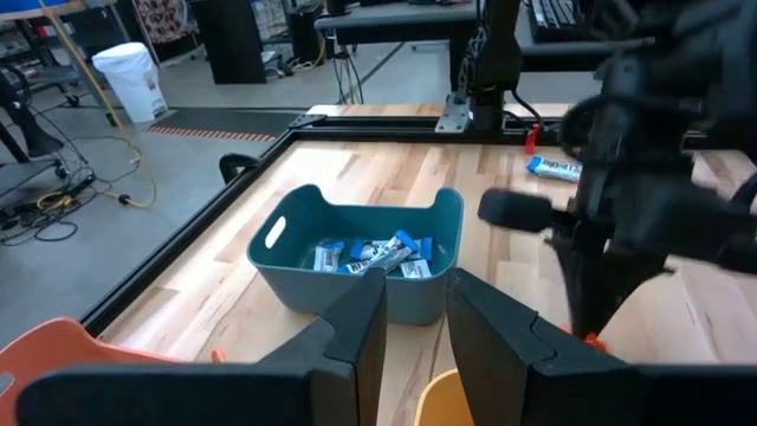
Query: Distance of the teal basket seen at column 319, row 223 from the lens? Answer in m. Format: JSON
Result: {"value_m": 0.472}
Query: Determine whether the yellow basket seen at column 438, row 404 is within 0.1 meters of the end-effector fingertips. Format: JSON
Result: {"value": false}
Query: In this picture, the teal basket seen at column 319, row 223 is left of the gripper or right? Format: JSON
Result: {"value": "left"}
